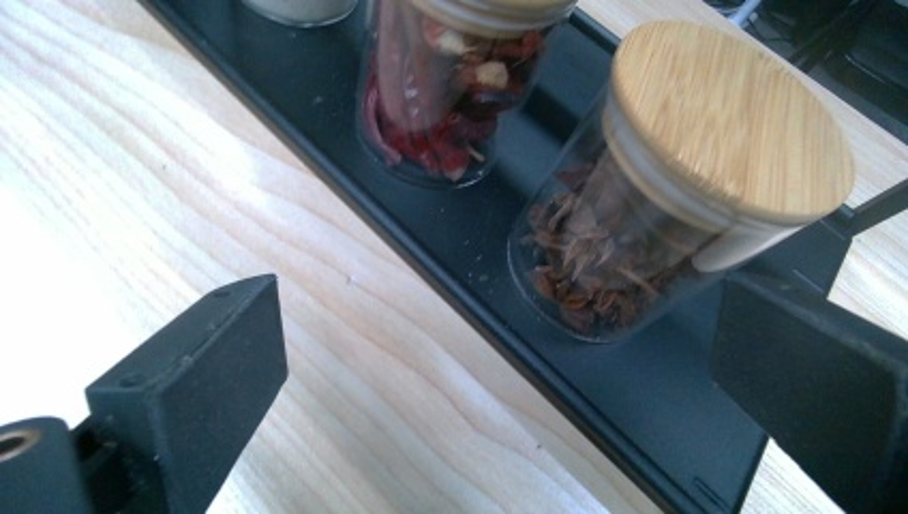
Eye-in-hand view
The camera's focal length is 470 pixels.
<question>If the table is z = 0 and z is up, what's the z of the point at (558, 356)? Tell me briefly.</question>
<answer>Its height is 1.5 centimeters.</answer>
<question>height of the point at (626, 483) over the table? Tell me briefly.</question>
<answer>It's 0.0 centimeters up.</answer>
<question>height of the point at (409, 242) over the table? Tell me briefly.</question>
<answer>It's 2.0 centimeters up.</answer>
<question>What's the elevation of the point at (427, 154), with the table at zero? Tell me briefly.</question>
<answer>Its height is 2.9 centimeters.</answer>
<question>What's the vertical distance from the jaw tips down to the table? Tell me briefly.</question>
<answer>The tips are 6.8 centimeters up.</answer>
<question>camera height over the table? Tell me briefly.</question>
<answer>It's 16.4 centimeters up.</answer>
